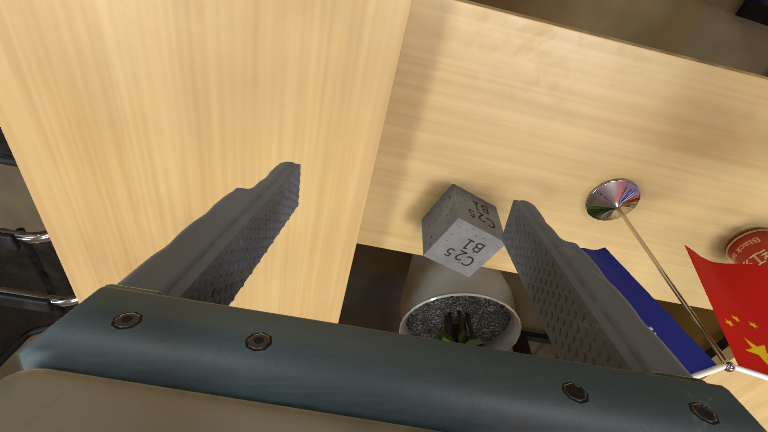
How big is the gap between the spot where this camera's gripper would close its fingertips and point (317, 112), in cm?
35.8

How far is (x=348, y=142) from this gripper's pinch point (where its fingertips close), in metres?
0.362

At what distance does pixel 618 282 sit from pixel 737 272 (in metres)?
0.188

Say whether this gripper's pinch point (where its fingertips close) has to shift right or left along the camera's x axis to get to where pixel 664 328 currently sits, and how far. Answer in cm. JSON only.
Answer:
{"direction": "right", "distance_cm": 33.7}

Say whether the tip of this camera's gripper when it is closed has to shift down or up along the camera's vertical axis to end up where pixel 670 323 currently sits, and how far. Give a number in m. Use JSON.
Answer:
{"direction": "down", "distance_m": 0.142}

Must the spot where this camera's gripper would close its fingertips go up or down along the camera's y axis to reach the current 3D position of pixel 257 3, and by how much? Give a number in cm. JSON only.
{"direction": "up", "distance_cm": 23.6}

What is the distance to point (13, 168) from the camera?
152.9cm

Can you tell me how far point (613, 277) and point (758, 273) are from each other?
0.686 feet

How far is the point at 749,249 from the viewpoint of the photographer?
0.697 m

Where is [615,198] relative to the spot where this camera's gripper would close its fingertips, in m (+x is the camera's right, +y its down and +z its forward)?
(0.389, -0.023, 0.463)

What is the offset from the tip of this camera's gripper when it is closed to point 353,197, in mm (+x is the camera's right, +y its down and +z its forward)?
(-58, -22, 403)

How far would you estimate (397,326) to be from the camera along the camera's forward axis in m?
2.054

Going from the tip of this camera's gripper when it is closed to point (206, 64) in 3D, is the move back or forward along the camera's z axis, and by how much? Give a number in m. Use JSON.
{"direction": "forward", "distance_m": 0.284}

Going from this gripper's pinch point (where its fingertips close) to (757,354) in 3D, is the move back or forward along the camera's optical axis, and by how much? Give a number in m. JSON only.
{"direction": "forward", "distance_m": 0.248}

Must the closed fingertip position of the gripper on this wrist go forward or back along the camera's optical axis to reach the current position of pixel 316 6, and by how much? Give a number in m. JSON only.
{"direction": "forward", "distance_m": 0.237}

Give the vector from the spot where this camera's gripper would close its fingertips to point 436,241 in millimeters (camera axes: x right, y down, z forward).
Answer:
(76, 49, 435)

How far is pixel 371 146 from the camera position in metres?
0.554

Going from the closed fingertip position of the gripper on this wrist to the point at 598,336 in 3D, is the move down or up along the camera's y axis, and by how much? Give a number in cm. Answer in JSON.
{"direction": "down", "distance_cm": 4.2}

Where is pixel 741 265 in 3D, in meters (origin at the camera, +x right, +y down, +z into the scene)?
(0.523, 0.072, 0.569)

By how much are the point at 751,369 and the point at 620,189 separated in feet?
1.033
